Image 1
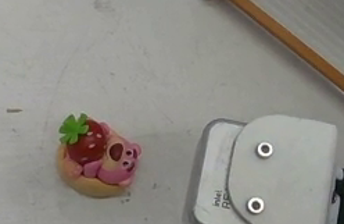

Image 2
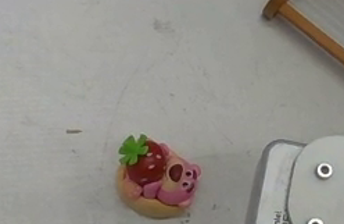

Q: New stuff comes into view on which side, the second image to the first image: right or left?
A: Right
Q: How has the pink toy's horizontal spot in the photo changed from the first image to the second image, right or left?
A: Right
